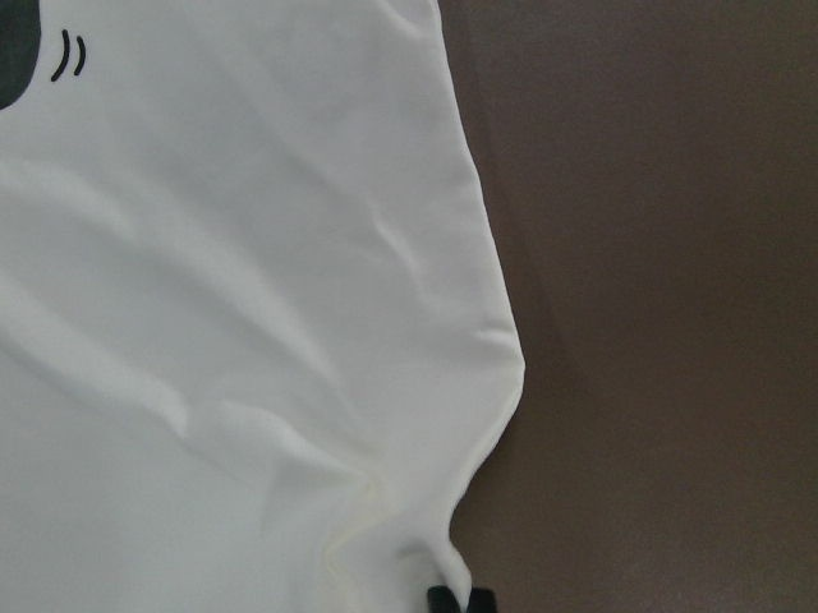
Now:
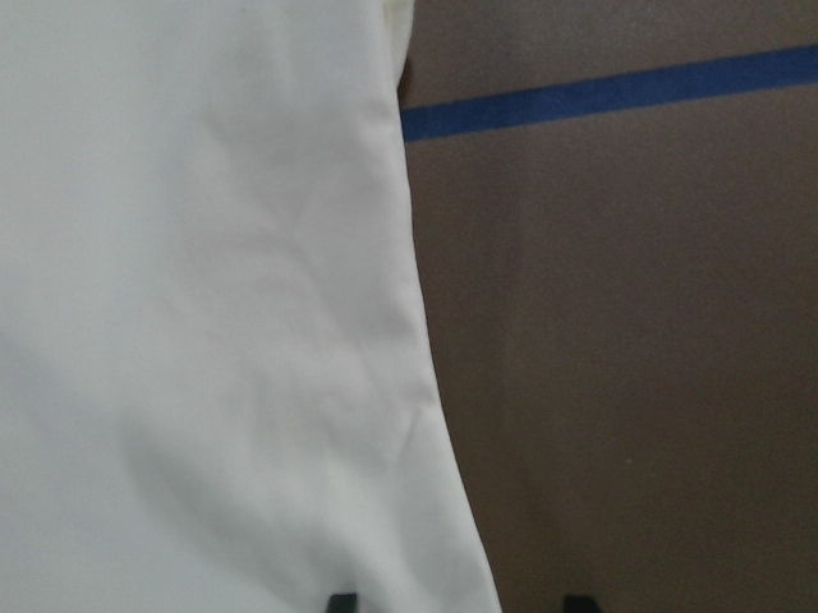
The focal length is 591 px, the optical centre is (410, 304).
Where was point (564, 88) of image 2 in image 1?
out of view
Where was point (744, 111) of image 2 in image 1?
out of view
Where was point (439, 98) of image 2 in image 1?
out of view
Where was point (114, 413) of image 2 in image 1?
out of view
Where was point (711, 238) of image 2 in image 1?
out of view
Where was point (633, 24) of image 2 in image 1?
out of view
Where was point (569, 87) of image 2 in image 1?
out of view
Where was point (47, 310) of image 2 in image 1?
out of view
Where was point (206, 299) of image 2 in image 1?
out of view
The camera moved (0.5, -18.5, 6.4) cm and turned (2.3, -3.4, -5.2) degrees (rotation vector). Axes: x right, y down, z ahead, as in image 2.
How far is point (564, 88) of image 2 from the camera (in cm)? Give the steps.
Match in image 1: out of view, so can't triangulate
Estimated depth ~ 16.9 cm
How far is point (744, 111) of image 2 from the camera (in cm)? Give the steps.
Match in image 1: out of view, so can't triangulate
Estimated depth ~ 16.0 cm
